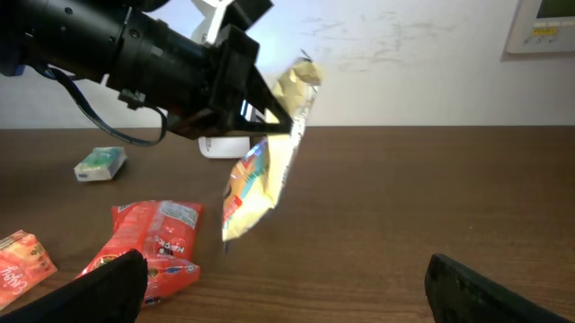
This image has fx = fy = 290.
[request] The spot at (150, 120) or the spot at (550, 25): which one is nearer the camera?
[reply] the spot at (550, 25)
[request] Camera-wise, the spot at (61, 290) or the spot at (463, 130), which is closer?
[reply] the spot at (61, 290)
[request] Which of the spot at (288, 155) and the spot at (502, 184) is the camera farther from?
[reply] the spot at (502, 184)
